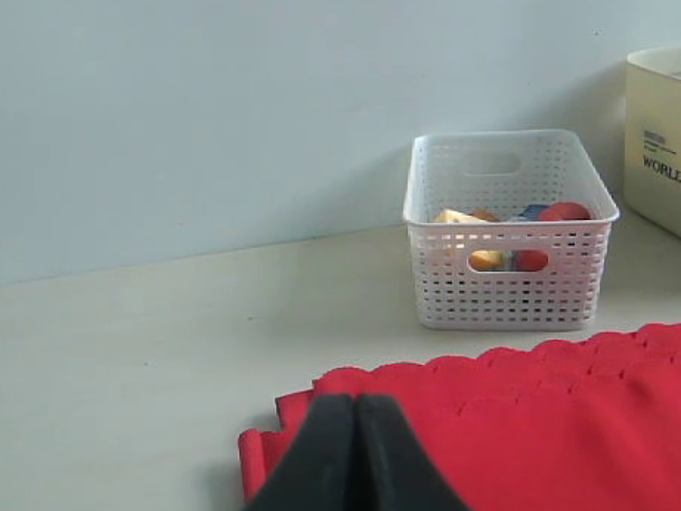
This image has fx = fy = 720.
depth to pixel (300, 180) = 62cm
distance from camera to pixel (477, 424) = 39cm
sensor-to-pixel (374, 25) distance = 56cm
depth to pixel (452, 126) = 62cm
relative depth pixel (401, 160) wrt pixel (216, 327) = 9cm
Distance (pixel (300, 180), pixel (452, 126)) = 14cm
pixel (451, 465) z distance from camera = 36cm
